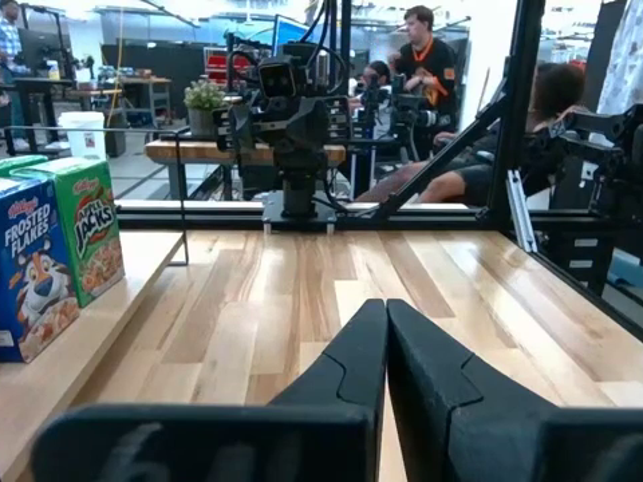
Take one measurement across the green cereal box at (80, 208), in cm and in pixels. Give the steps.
Real span ≈ 12.9 cm
Edge pixels: (55, 161), (118, 280)
Span in pixels = √((118 − 55)² + (280 − 161)²) = 135 px
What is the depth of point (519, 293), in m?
0.558
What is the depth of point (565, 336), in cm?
46.6
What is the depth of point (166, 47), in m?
4.315
